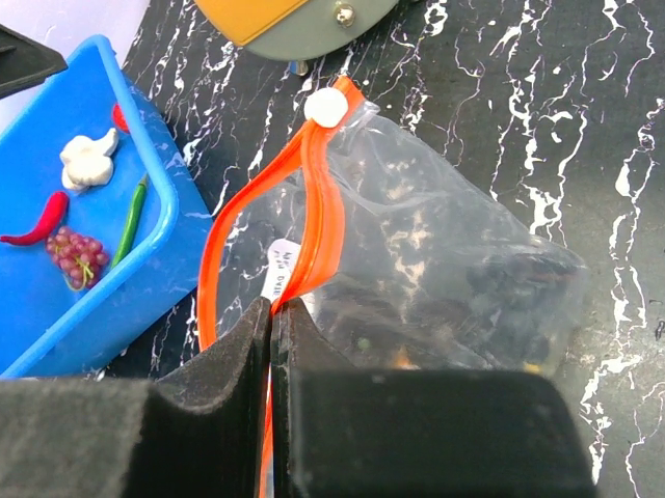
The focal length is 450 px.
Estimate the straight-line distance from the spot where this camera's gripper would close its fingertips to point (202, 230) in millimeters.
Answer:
347

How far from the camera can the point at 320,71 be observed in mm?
543

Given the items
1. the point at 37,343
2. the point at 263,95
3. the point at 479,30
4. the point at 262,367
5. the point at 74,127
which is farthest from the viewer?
the point at 74,127

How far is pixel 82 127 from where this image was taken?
2.130 feet

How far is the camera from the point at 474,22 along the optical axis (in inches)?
18.37

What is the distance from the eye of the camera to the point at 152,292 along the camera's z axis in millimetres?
461

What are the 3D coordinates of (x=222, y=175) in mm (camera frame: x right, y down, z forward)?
(-138, -92, 560)

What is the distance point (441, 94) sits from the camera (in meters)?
0.457

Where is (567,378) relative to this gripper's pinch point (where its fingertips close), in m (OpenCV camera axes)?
(0.187, 0.074, 0.183)

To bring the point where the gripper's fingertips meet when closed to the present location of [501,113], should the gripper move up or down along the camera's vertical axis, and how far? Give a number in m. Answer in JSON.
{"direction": "up", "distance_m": 0.142}

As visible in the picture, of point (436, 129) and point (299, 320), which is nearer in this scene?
point (299, 320)

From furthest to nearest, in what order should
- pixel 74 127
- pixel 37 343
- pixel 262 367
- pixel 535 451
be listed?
pixel 74 127 > pixel 37 343 > pixel 262 367 > pixel 535 451

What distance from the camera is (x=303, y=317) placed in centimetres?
12.0

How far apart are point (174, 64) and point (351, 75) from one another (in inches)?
13.24

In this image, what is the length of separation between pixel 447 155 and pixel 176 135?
39.5 centimetres

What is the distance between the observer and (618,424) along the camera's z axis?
310 millimetres

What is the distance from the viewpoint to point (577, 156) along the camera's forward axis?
37.9cm

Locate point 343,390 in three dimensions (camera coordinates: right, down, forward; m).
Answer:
(0.001, 0.011, 0.034)

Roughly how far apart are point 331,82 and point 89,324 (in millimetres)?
377

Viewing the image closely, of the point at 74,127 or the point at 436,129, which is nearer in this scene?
the point at 436,129

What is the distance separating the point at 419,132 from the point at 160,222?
0.263 m

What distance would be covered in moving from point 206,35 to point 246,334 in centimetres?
69.2

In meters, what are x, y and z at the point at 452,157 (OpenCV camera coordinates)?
(0.111, -0.085, 0.428)

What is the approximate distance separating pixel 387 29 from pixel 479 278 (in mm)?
314

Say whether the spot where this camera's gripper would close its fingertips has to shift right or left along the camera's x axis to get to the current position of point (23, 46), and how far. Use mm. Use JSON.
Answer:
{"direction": "left", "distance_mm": 197}

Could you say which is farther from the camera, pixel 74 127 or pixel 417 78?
pixel 74 127

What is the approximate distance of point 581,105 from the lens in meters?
0.392
